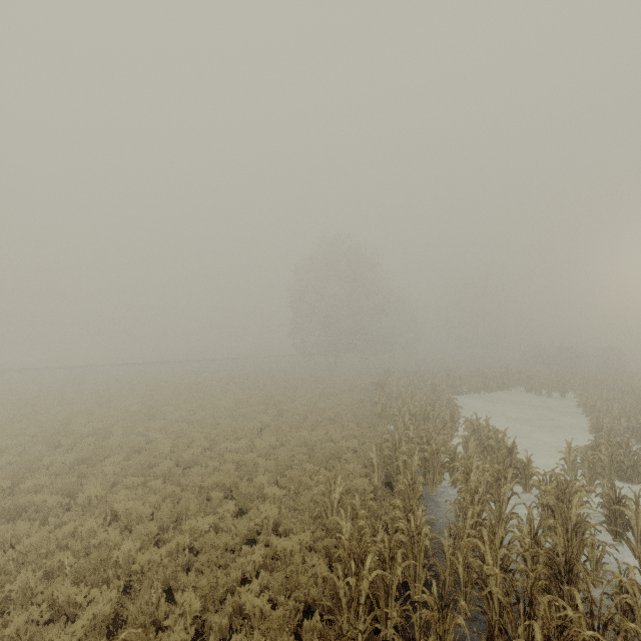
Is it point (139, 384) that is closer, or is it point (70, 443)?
point (70, 443)

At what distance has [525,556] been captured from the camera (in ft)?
19.8

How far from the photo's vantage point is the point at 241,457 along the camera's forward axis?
11.2m

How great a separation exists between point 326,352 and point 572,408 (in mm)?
27542

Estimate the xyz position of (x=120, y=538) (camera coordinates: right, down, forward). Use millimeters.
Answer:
(-4637, 5055, 7438)

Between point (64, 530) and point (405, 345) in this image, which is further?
point (405, 345)

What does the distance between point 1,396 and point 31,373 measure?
11074mm

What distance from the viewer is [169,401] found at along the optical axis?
2183 centimetres

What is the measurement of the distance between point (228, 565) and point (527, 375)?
103 feet

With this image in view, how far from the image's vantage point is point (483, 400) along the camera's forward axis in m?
27.1

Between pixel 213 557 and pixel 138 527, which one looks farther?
pixel 138 527

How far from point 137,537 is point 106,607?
2.13 meters

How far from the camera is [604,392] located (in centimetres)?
2334

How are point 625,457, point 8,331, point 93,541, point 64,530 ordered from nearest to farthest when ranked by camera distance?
1. point 93,541
2. point 64,530
3. point 625,457
4. point 8,331

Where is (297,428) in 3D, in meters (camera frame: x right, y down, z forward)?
(-1.09, 5.22, 15.53)

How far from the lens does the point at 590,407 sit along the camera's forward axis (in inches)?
822

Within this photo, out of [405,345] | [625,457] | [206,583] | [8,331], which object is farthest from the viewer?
[8,331]

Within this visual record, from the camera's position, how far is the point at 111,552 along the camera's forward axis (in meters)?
6.60

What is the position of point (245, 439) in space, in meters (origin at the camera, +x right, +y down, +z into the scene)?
(-3.26, 5.18, 13.98)

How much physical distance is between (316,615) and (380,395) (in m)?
14.6
